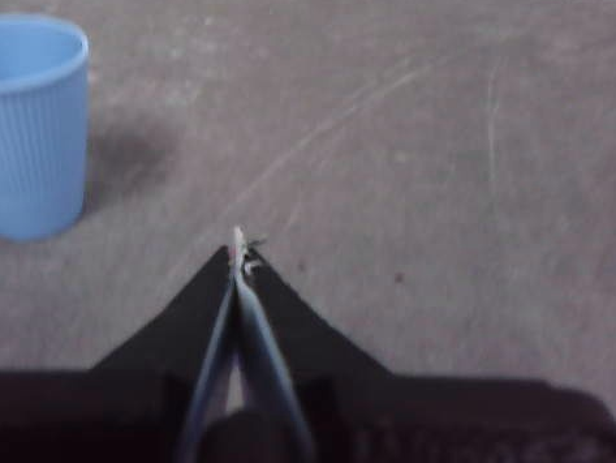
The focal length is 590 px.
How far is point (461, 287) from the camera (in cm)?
31.4
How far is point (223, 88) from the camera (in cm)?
48.2
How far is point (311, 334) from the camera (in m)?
0.091
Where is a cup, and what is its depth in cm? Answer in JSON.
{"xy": [24, 65], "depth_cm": 33.1}
